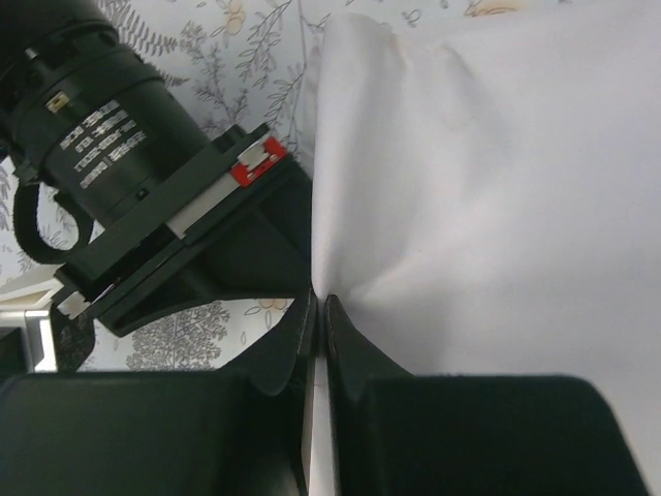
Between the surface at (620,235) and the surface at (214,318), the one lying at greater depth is the surface at (214,318).
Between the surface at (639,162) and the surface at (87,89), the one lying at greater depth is the surface at (639,162).
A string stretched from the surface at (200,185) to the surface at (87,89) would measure 5.0 cm.
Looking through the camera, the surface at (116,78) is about 14.2 cm away.
